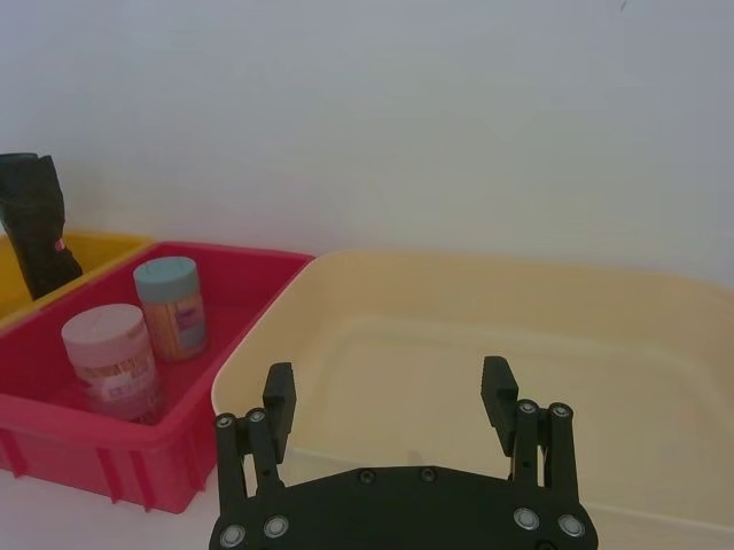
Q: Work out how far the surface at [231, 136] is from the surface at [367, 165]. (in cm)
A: 13.6
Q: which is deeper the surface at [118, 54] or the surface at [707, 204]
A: surface at [118, 54]
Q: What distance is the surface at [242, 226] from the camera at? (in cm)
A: 47.0
